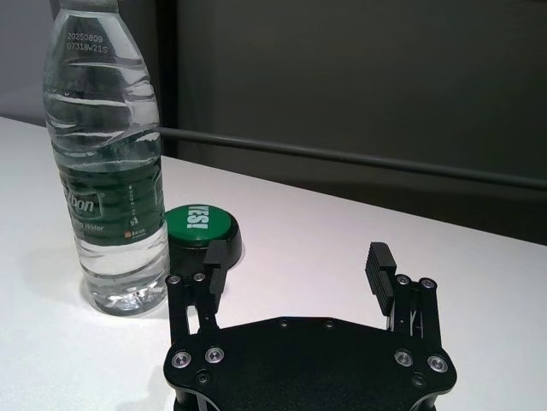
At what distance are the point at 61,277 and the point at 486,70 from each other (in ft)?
3.010

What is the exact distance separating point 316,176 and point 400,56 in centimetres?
38.2

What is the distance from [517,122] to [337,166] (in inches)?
17.84

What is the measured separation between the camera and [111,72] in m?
0.159

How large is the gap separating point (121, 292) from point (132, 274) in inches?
0.67

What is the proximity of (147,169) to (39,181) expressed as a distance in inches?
11.82

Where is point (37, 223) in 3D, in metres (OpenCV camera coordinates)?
(-0.233, 0.014, 0.326)

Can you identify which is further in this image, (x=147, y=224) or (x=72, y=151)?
(x=147, y=224)

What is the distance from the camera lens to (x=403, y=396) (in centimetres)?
9.1

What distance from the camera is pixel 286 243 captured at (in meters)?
0.342

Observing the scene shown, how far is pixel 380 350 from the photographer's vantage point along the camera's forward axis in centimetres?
10.3

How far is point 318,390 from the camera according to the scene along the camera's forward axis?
0.303 feet

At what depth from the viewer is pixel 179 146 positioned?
103.4 centimetres

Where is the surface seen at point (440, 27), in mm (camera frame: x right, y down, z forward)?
(373, -408, 752)

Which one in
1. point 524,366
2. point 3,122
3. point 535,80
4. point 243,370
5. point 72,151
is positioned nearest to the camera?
point 243,370

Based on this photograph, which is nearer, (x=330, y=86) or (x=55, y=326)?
(x=55, y=326)

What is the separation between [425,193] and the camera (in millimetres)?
961

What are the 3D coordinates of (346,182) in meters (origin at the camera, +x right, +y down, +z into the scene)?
(0.211, -0.078, 0.999)

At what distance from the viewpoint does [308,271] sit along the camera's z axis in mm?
308

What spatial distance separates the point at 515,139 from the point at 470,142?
0.103 meters

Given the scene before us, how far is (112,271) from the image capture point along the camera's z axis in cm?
20.7

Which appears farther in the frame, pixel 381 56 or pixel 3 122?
pixel 381 56

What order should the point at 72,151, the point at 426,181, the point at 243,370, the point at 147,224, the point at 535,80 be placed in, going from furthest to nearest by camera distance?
the point at 426,181, the point at 535,80, the point at 147,224, the point at 72,151, the point at 243,370
